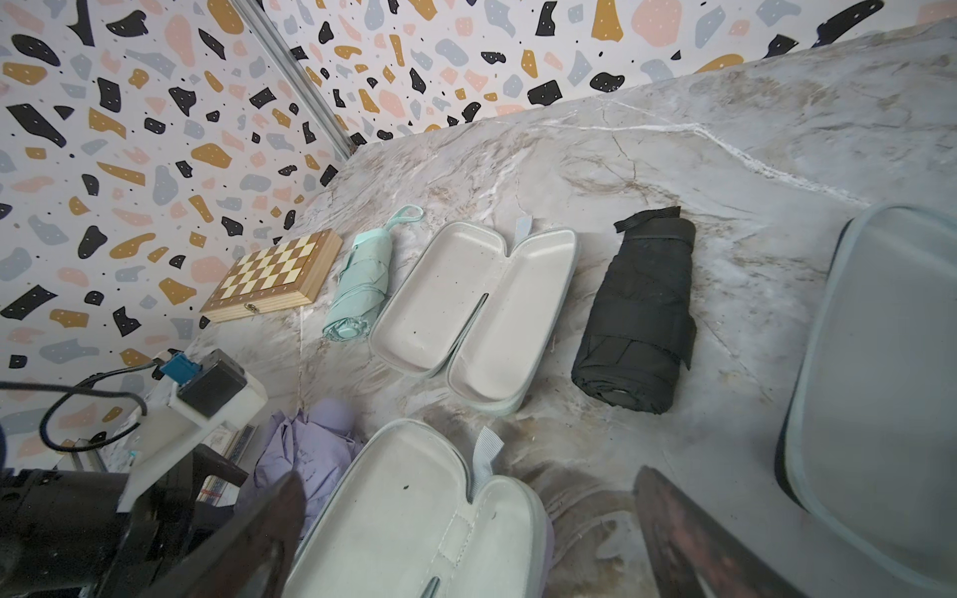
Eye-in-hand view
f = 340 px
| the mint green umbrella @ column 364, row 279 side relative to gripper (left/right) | Left |
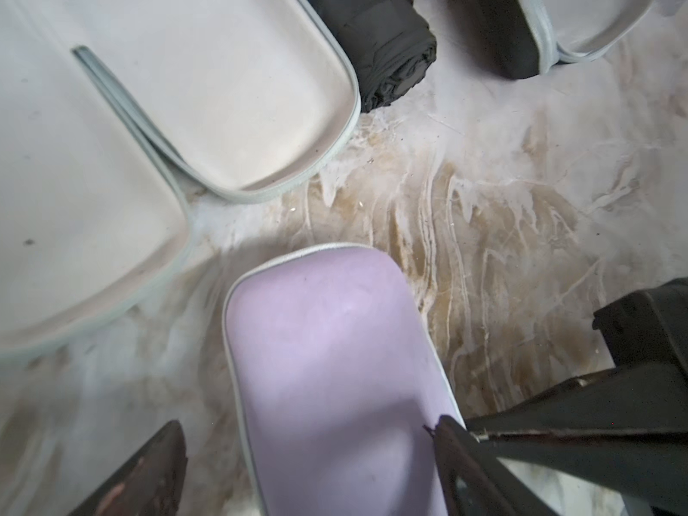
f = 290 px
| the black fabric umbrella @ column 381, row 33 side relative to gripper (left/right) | Right |
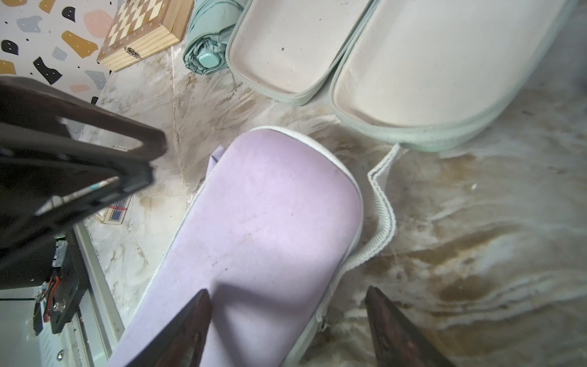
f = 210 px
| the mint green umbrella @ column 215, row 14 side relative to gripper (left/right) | Left |
